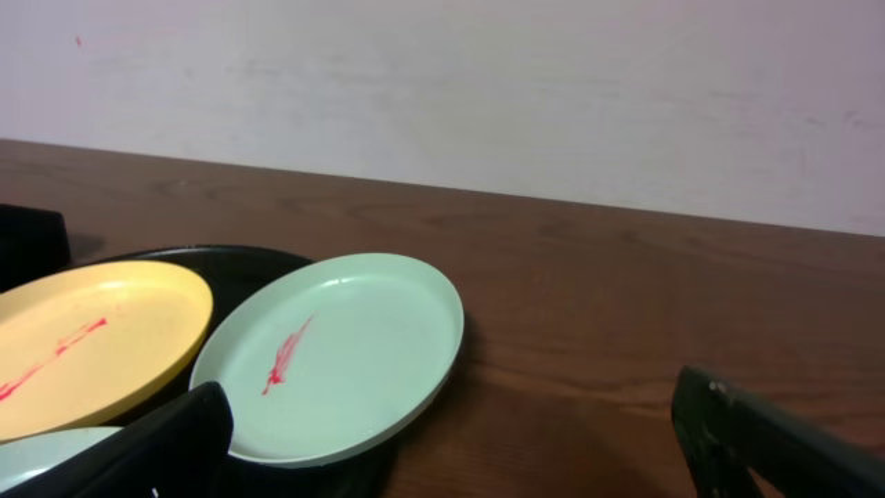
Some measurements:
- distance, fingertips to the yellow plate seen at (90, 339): 0.367 m
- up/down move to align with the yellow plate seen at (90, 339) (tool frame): 0.136 m down
